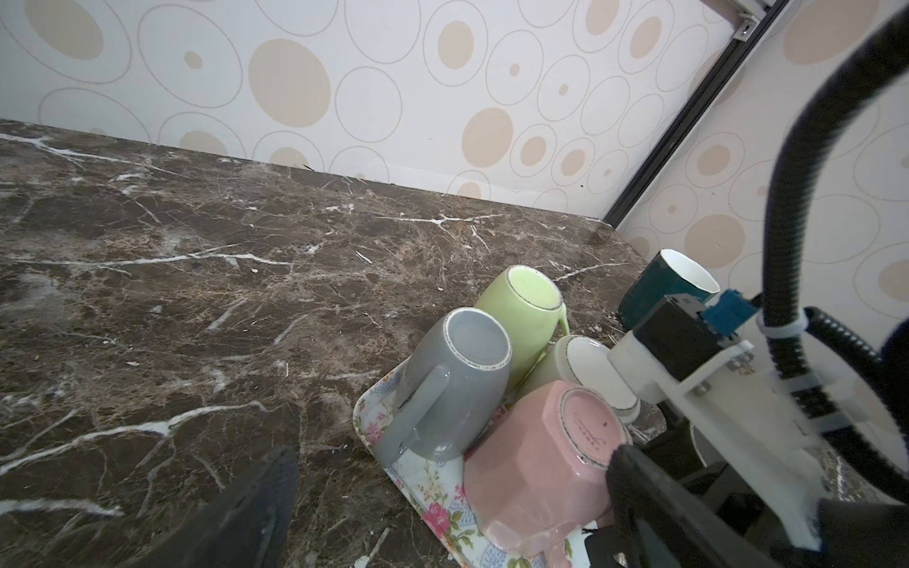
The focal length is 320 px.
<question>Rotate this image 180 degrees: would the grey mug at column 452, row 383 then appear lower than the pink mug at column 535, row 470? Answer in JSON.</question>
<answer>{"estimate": "yes"}</answer>
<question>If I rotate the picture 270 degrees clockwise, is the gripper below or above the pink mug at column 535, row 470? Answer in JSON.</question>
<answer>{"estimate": "below"}</answer>
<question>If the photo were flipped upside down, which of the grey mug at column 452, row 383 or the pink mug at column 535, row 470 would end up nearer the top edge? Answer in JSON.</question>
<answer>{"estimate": "the pink mug"}</answer>
